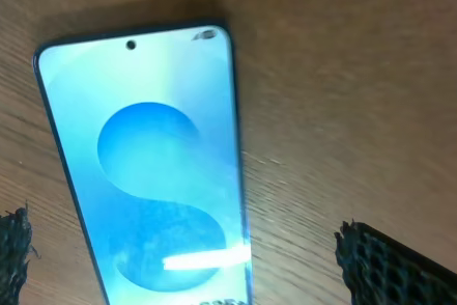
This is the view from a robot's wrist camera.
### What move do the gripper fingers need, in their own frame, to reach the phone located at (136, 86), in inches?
0.8 inches left, 1.0 inches up, 2.1 inches forward.

